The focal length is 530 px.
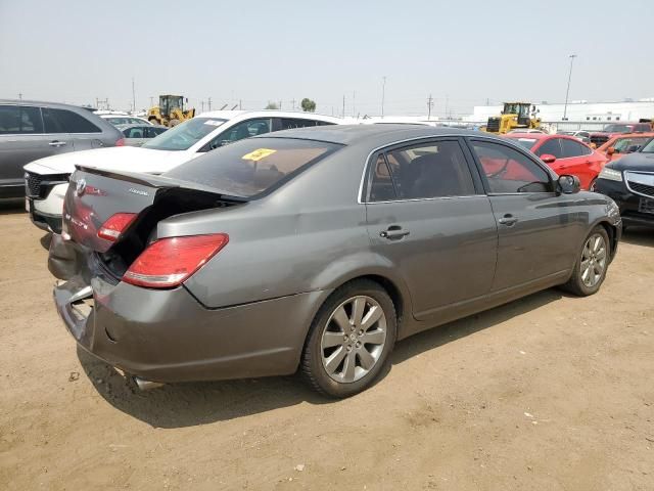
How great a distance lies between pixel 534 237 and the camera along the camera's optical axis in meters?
4.09

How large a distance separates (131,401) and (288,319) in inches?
42.4

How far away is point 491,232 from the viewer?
12.1 ft

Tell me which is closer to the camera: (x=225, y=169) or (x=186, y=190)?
(x=186, y=190)

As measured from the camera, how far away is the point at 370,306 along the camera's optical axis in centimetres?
312

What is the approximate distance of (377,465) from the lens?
2.52 metres

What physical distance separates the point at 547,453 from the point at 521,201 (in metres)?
2.00

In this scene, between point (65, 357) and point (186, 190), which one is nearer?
point (186, 190)

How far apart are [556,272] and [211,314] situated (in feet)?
10.3

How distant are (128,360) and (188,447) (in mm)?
524

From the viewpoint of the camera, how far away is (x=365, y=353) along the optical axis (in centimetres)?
314

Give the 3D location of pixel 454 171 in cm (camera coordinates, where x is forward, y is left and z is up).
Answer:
(368, -88, 51)

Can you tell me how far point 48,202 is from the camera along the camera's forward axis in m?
5.57

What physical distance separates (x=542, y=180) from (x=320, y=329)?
2527 mm

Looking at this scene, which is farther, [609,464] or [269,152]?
[269,152]

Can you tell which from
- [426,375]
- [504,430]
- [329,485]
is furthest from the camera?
[426,375]

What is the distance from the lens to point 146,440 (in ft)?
8.71

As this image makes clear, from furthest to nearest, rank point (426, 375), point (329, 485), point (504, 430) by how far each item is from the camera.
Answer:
point (426, 375)
point (504, 430)
point (329, 485)

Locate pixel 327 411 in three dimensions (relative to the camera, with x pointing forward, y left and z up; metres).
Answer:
(2.96, 0.00, -0.92)

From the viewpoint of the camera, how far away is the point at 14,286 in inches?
190

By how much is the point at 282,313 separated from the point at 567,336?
2.54m

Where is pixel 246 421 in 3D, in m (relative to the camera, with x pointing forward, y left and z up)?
(2.85, 0.43, -0.94)

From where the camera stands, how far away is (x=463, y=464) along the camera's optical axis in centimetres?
254
